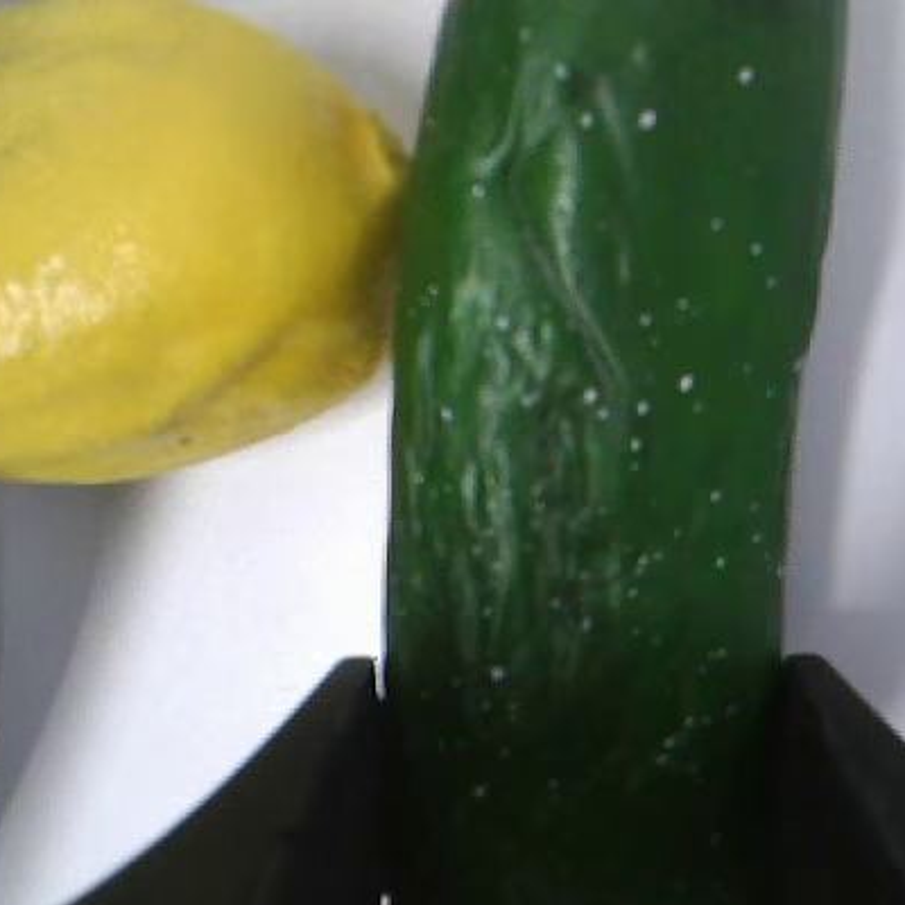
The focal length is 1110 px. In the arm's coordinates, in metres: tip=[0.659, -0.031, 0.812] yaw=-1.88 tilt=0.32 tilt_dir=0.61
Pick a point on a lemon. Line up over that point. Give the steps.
Lemon: at (111, 238)
Spot straight below the gripper: (578, 734)
Gap right in the picture ≈ -0.045 m
Gap up in the picture ≈ 0.053 m
Picture right, in the arm's axes = (cos(yaw), sin(yaw)) = (cos(-1.88), sin(-1.88)) = (-0.304, -0.953)
Picture up, in the arm's axes = (-sin(yaw), cos(yaw)) = (0.953, -0.304)
Move = gap right × picture right + gap up × picture up = -0.045 × (-0.304, -0.953) + 0.053 × (0.953, -0.304) = (0.064, 0.027) m
New position = tip + move = (0.659, -0.031) + (0.064, 0.027) = (0.723, -0.004) m
Length of the move = √(0.064² + 0.027²) = 0.069 m
Already lined up (within 0.02 m)? 0.069 ≥ 0.02, so no
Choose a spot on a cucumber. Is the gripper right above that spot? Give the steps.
Cucumber: at (596, 453)
Spot straight below the gripper: (578, 734)
Gap right in the picture ≈ 0.006 m
Gap up in the picture ≈ 0.034 m
Picture right, in the arm's axes = (cos(yaw), sin(yaw)) = (cos(-1.88), sin(-1.88)) = (-0.304, -0.953)
Picture up, in the arm's axes = (-sin(yaw), cos(yaw)) = (0.953, -0.304)
Move = gap right × picture right + gap up × picture up = 0.006 × (-0.304, -0.953) + 0.034 × (0.953, -0.304) = (0.031, -0.016) m
New position = tip + move = (0.659, -0.031) + (0.031, -0.016) = (0.690, -0.047) m
Length of the move = √(0.031² + (-0.016)²) = 0.035 m
Lined up (within 0.02 m)? 0.035 ≥ 0.02, so no
